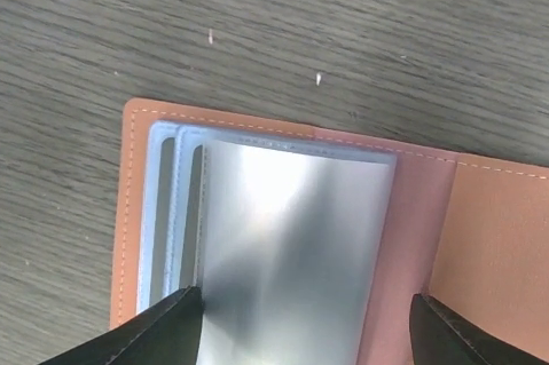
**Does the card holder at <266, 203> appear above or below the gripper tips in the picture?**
Above

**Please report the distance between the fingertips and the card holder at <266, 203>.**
Around 0.038 m

